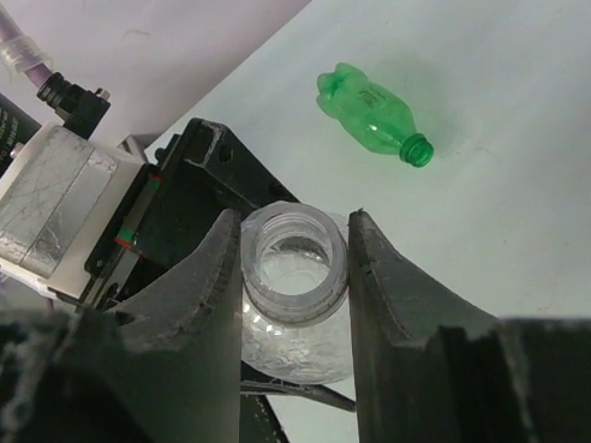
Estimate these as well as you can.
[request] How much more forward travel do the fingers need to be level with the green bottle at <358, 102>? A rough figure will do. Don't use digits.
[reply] three hundred millimetres
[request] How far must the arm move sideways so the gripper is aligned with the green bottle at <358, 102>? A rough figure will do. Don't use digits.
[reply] fifty-nine millimetres to the right
